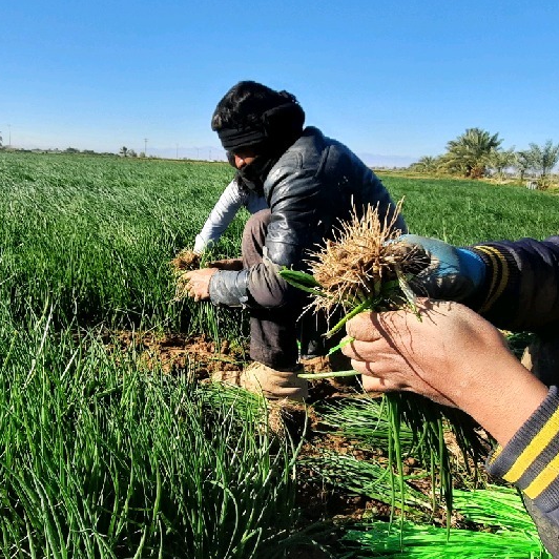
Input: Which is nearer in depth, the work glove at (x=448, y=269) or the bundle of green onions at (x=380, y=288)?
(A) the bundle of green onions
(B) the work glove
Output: (A) the bundle of green onions
